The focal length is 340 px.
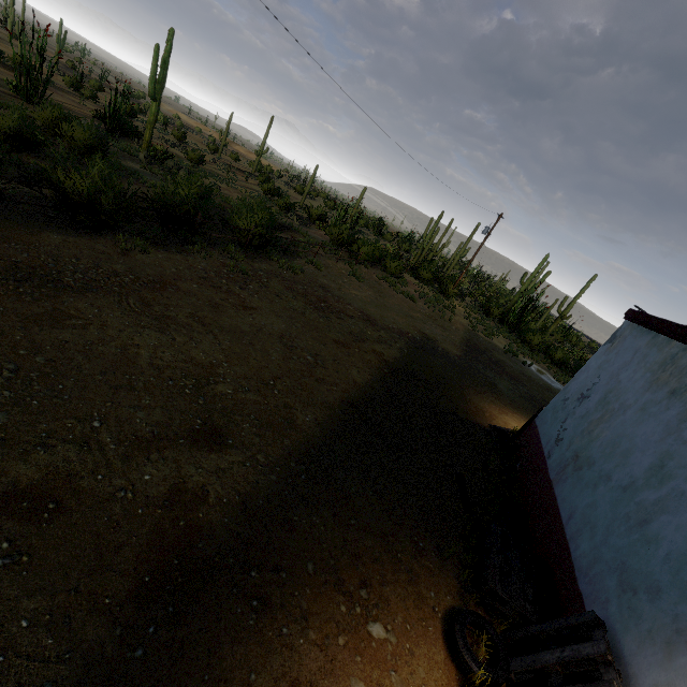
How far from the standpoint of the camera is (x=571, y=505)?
5.54 m

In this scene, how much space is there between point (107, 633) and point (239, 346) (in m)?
4.83

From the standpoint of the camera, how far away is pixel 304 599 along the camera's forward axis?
11.6ft

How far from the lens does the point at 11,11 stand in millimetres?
64312

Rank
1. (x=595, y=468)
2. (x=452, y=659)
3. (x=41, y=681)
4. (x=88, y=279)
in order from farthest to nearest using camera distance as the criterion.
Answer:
(x=88, y=279)
(x=595, y=468)
(x=452, y=659)
(x=41, y=681)

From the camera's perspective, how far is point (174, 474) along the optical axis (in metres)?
3.97

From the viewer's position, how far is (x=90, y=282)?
666 centimetres

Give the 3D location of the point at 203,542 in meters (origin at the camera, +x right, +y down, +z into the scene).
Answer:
(-1.44, 2.05, 3.54)

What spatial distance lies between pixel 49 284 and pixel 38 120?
57.8 ft

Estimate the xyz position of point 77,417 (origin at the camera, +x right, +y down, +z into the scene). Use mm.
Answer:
(-3133, 867, 4051)

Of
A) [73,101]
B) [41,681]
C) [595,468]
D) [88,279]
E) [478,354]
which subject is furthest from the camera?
[73,101]

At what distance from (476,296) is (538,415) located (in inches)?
1523

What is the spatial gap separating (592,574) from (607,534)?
56 cm

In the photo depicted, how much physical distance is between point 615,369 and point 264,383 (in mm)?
6998

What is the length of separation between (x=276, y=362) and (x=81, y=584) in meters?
4.67

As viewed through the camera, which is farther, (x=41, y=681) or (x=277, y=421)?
(x=277, y=421)

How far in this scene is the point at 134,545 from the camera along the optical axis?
10.6 ft

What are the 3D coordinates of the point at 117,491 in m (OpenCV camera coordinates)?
(-2.33, 1.52, 3.55)

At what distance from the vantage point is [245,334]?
7.51 meters

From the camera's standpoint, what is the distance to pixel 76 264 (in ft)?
23.2

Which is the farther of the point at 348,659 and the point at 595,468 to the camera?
the point at 595,468

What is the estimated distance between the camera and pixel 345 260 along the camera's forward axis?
22234 mm

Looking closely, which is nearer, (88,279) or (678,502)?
(678,502)
